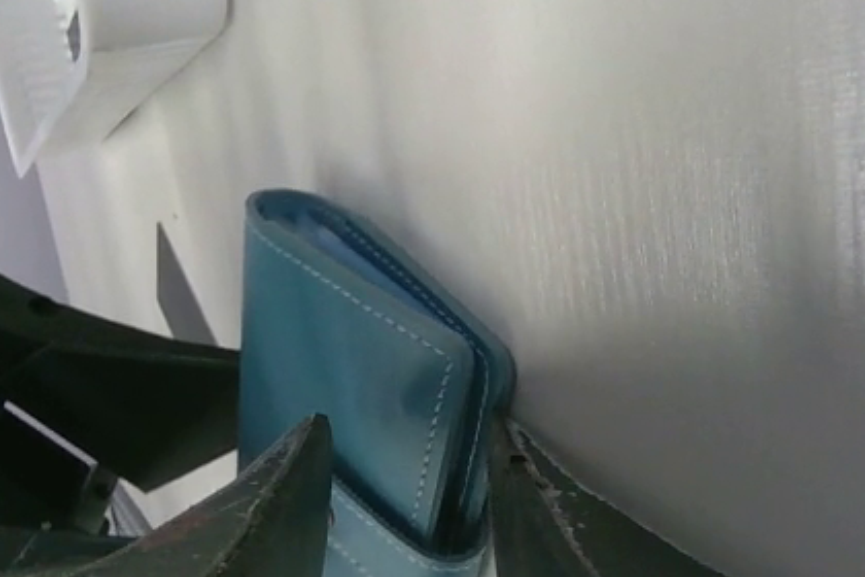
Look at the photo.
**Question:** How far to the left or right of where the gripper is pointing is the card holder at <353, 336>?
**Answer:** left: 0.5 inches

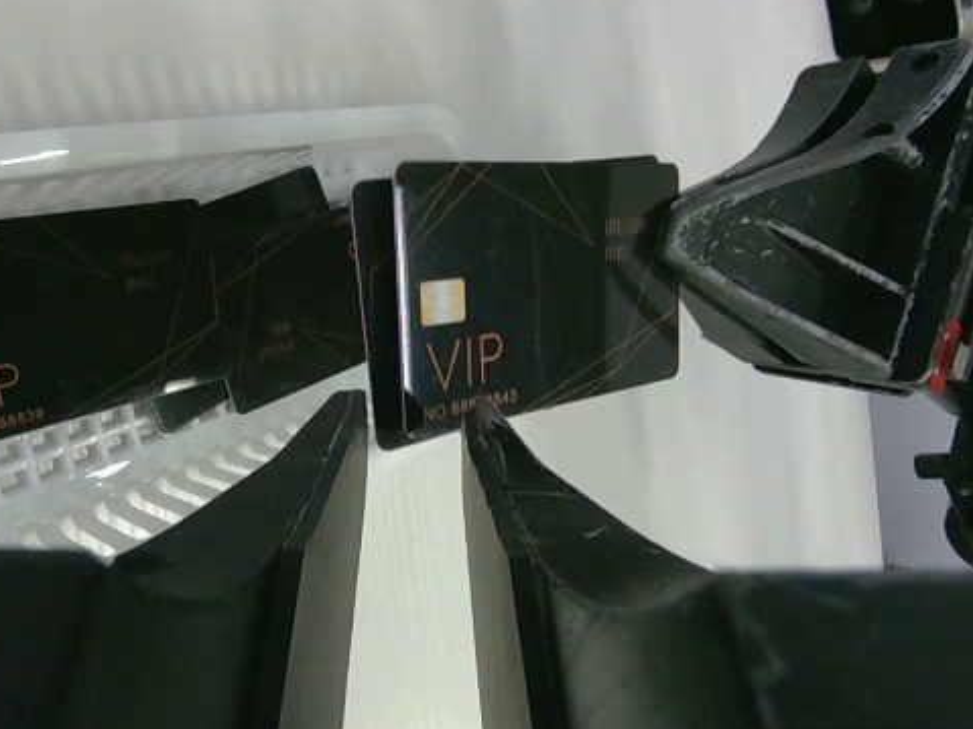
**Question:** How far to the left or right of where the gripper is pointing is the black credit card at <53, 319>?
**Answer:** left: 3.6 inches

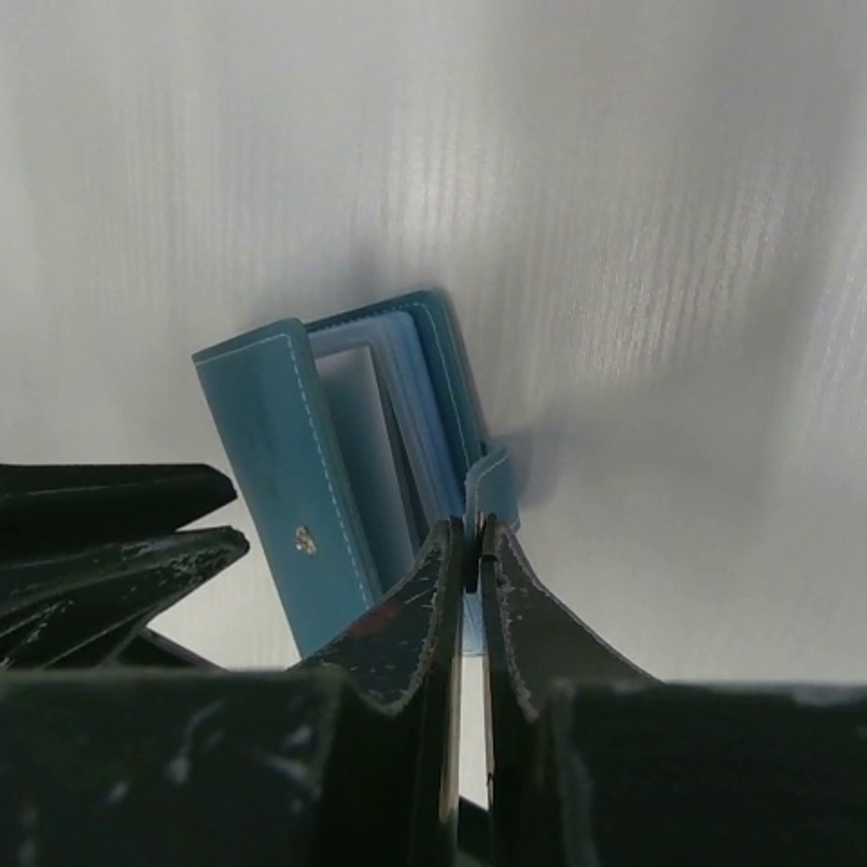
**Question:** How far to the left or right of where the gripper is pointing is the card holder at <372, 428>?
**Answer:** left: 1.0 inches

